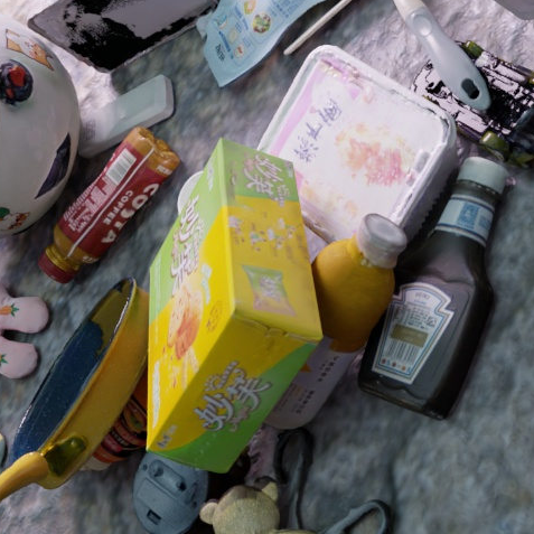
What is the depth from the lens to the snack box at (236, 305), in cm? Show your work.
Edges: (234, 141), (225, 471)
True size across the line of sight ≈ 25.5 cm
Size in the image = √((234 − 225)² + (471 − 141)²) = 330 px
Focal length ≈ 1030 px
Distance from the camera = focal length × true size ÷ size in the image = 1030 × 25.5 ÷ 330 = 79.6 cm
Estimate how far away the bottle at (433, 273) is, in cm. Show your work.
Edges: (496, 161), (398, 406)
True size across the line of sight ≈ 19.8 cm
Size in the image = √((496 − 398)² + (406 − 161)²) = 264 px
Distance from the camera = focal length × true size ÷ size in the image = 1030 × 19.8 ÷ 264 = 77.2 cm
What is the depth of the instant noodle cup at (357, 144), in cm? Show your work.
Edges: (273, 115), (432, 206)
True size across the line of sight ≈ 15.0 cm
Size in the image = √((432 − 273)² + (206 − 115)²) = 183 px
Distance from the camera = focal length × true size ÷ size in the image = 1030 × 15.0 ÷ 183 = 84.4 cm
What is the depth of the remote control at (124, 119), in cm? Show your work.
Edges: (79, 140), (173, 91)
True size across the line of sight ≈ 11.4 cm
Size in the image = √((173 − 79)² + (140 − 91)²) = 106 px
Distance from the camera = focal length × true size ÷ size in the image = 1030 × 11.4 ÷ 106 = 110.8 cm
